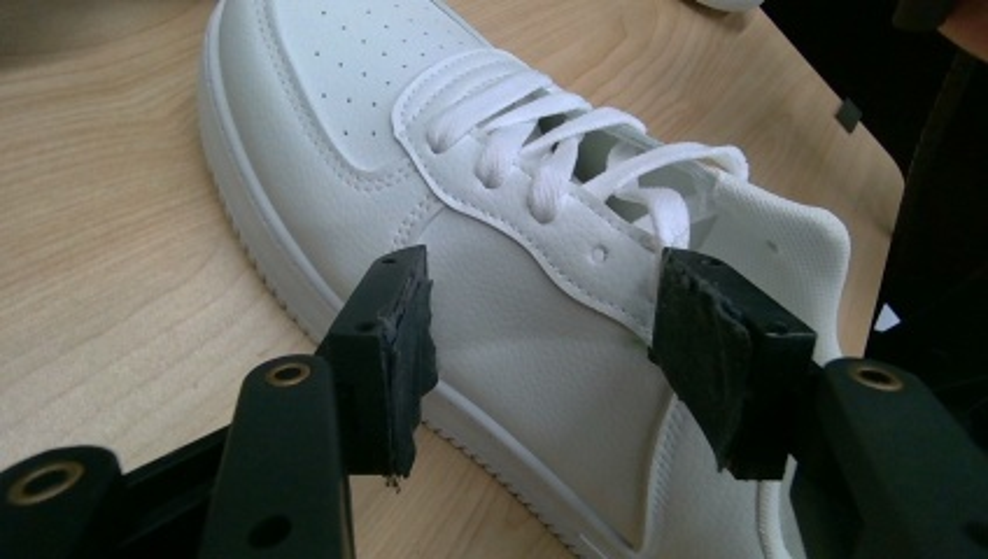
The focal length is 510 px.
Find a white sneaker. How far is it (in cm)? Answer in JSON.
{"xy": [383, 152], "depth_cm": 13.1}
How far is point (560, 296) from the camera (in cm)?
12.2
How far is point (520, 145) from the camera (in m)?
0.130
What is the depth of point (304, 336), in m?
0.162
